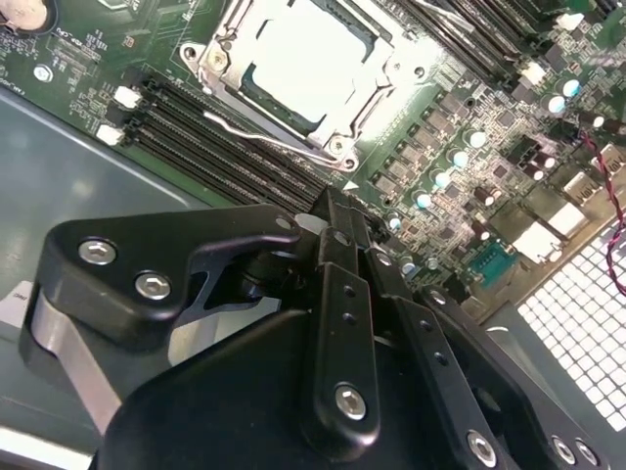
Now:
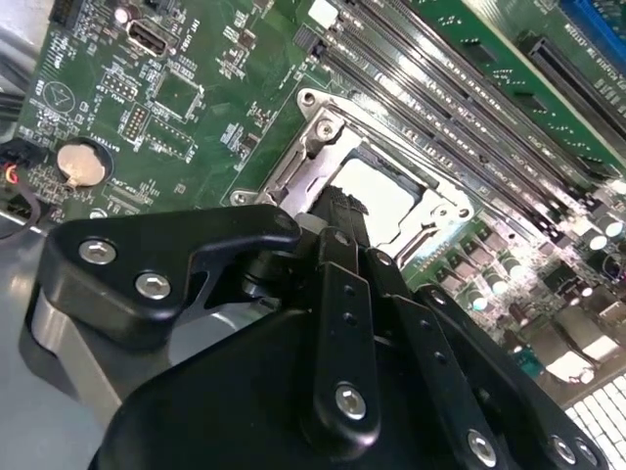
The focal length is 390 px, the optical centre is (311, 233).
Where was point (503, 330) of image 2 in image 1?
[470, 220]
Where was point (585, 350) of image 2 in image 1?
[551, 222]
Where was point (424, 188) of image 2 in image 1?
[376, 36]
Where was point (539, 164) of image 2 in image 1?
[493, 15]
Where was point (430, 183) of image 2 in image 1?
[383, 35]
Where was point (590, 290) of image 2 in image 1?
[552, 160]
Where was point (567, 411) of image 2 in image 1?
[538, 293]
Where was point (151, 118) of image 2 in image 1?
out of view
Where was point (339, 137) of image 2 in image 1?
out of view
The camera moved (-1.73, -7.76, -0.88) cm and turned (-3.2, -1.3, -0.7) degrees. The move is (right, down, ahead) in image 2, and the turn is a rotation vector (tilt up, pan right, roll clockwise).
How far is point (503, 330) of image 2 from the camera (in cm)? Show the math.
In image 1: (470, 220)
Lens distortion: small
Corrected for the turn = (470, 220) rotated by (3.2, 1.3, 0.7) degrees = (481, 200)
Shift in y = 200 - 330 = -130 px
Pixels from centre = 200 - 233 = -33 px
Depth = (focal length · move down - pixels from centre · move ahead) / shift = (390 · (-7.76) - (-33) · (-0.88)) / (-130) = (-3026.4 - 29.04) / (-130) = -3055.44 / (-130) = 23.5 cm
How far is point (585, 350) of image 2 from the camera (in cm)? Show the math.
In image 1: (551, 222)
Lens distortion: small
Corrected for the turn = (551, 222) rotated by (3.2, 1.3, 0.7) degrees = (564, 203)
Shift in y = 203 - 350 = -147 px
Pixels from centre = 203 - 233 = -30 px
Depth = (focal length · move down - pixels from centre · move ahead) / shift = (390 · (-7.76) - (-30) · (-0.88)) / (-147) = (-3026.4 - 26.4) / (-147) = -3052.8 / (-147) = 20.8 cm
